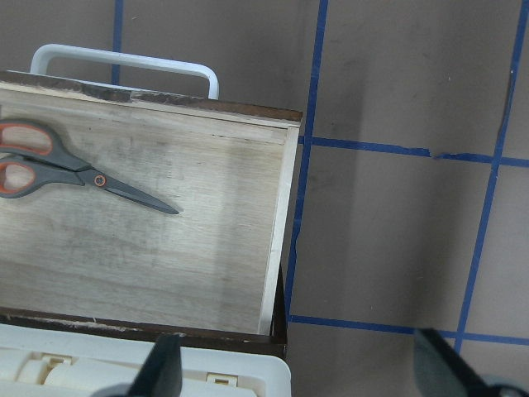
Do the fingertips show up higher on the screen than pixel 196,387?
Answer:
yes
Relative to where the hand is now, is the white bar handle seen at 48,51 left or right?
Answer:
left
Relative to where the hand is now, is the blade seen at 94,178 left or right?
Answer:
left
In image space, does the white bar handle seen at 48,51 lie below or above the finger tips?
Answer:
above
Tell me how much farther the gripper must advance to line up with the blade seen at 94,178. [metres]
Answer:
about 0.224 m
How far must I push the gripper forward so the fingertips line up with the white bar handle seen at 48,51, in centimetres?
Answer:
about 19.9 cm
